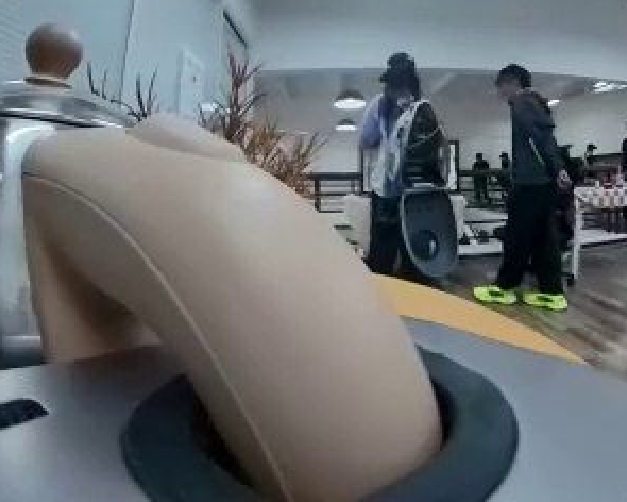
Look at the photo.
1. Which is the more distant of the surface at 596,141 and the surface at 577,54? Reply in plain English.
Between the surface at 596,141 and the surface at 577,54, the object deeper in the scene is the surface at 596,141.
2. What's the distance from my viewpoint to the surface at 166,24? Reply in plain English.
Measured from the camera, the surface at 166,24 is 4.3 feet away.
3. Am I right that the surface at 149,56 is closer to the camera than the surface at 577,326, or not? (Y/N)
Y
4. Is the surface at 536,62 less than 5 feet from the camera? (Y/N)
N
